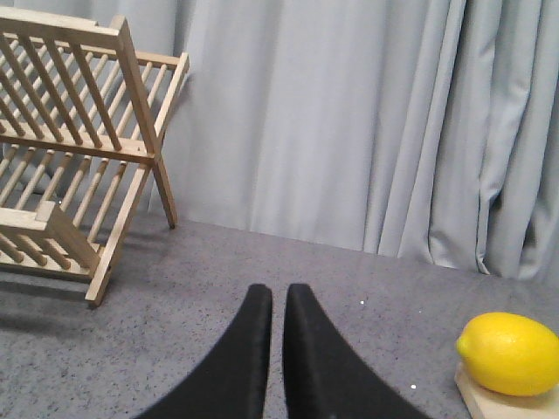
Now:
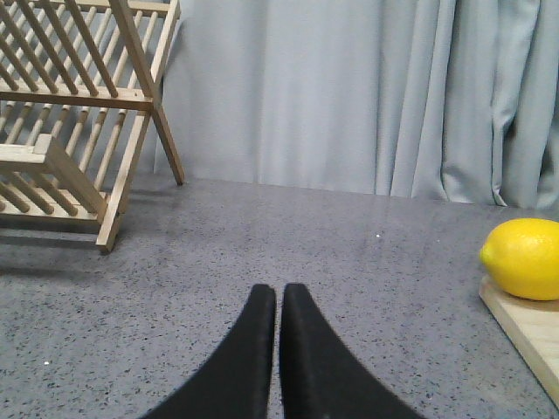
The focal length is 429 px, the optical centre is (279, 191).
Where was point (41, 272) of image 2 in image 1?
[29, 326]
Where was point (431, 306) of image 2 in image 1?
[406, 391]
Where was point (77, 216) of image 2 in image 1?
[69, 269]
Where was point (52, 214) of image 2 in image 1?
[45, 266]
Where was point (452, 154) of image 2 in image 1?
[439, 220]
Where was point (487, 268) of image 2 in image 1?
[462, 358]
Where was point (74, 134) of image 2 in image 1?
[75, 182]
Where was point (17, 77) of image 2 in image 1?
[23, 121]
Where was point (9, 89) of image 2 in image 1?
[15, 134]
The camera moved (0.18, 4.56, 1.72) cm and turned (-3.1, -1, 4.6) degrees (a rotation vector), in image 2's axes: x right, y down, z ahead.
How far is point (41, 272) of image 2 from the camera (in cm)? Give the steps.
Match in image 1: (29, 326)
Lens distortion: small
Without the rotation = (29, 326) rotated by (3.1, 1, -4.6) degrees = (53, 318)
Shift in y = 318 - 272 = 46 px
Pixels from centre = 318 - 191 = 127 px
Depth = (focal length · move down - pixels from centre · move ahead) / shift = (429 · 4.56 - 127 · 1.72) / 46 = (1956.24 - 218.44) / 46 = 1737.8 / 46 = 37.8 cm
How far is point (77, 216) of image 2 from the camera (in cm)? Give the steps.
Match in image 1: (69, 269)
Lens distortion: small
Without the rotation = (69, 269) rotated by (3.1, 1, -4.6) degrees = (86, 261)
Shift in y = 261 - 216 = 45 px
Pixels from centre = 261 - 191 = 70 px
Depth = (focal length · move down - pixels from centre · move ahead) / shift = (429 · 4.56 - 70 · 1.72) / 45 = (1956.24 - 120.4) / 45 = 1835.84 / 45 = 40.8 cm
